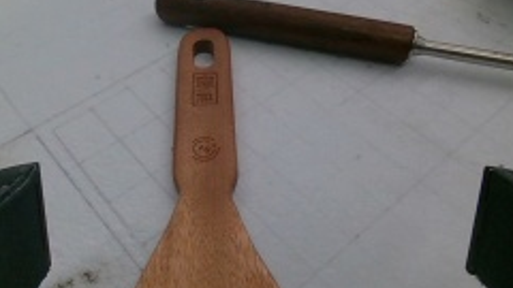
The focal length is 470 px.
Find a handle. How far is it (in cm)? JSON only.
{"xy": [343, 35], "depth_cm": 21.7}
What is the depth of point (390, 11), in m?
0.245
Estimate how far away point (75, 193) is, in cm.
18.0
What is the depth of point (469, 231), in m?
0.165
